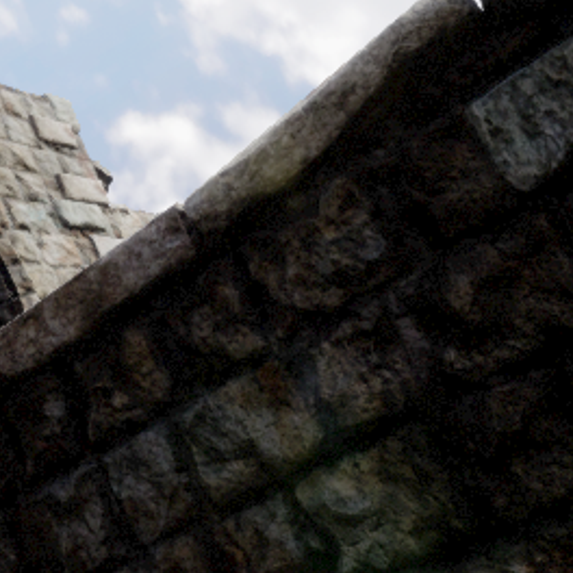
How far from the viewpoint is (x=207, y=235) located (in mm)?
2551

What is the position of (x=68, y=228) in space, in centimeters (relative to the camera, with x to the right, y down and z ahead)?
(-253, -68, 812)

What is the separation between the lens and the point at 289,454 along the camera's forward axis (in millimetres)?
2434

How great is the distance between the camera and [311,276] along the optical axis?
94.5 inches

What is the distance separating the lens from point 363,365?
91.0 inches

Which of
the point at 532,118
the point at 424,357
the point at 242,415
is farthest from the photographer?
the point at 242,415

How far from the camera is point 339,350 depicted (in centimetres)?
235

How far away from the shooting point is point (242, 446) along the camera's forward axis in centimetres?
252

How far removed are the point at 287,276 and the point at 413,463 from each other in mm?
752

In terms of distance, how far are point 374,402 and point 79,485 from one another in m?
1.34

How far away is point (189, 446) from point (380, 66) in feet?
5.01

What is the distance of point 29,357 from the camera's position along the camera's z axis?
2956 mm

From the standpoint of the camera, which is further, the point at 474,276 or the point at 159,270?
the point at 159,270

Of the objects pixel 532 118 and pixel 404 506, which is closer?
pixel 532 118

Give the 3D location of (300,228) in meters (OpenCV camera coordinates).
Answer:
(0.05, -0.20, 2.42)

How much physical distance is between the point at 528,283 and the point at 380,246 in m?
0.48

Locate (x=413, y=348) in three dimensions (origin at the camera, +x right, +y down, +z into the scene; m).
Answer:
(0.41, 0.20, 2.23)

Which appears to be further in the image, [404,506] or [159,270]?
[159,270]

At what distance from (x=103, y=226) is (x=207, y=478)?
6478 millimetres

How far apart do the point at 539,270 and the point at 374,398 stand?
67 centimetres

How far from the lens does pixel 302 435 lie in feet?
7.91

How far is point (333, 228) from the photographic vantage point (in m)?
2.36

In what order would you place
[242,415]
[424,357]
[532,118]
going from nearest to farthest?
[532,118]
[424,357]
[242,415]
